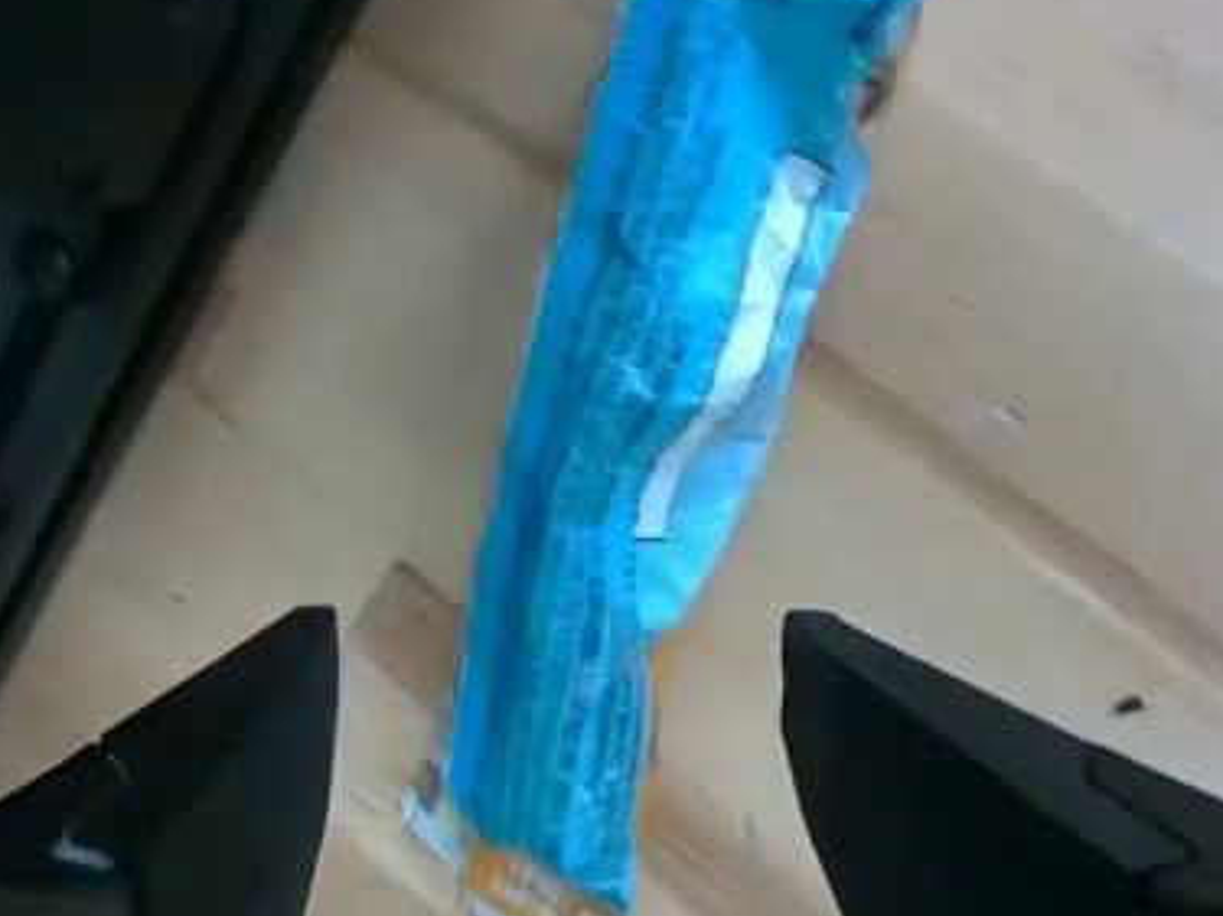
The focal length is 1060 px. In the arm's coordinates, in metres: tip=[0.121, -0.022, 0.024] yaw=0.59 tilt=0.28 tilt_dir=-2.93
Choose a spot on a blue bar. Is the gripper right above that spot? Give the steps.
Blue bar: at (666, 431)
Going straight down, the gripper lands at: (573, 625)
Error right in the picture ≈ 0.009 m
Error up in the picture ≈ 0.021 m
Picture right, in the arm's axes = (cos(yaw), sin(yaw)) = (cos(0.59), sin(0.59)) = (0.831, 0.556)
Picture up, in the arm's axes = (-sin(yaw), cos(yaw)) = (-0.556, 0.831)
Move = error right × picture right + error up × picture up = 0.009 × (0.831, 0.556) + 0.021 × (-0.556, 0.831) = (-0.004, 0.022) m
New position = tip + move = (0.121, -0.022) + (-0.004, 0.022) = (0.117, 0.000) m
Distance to move = √((-0.004)² + 0.022²) = 0.022 m
Lined up (within 0.02 m)? 0.022 ≥ 0.02, so no
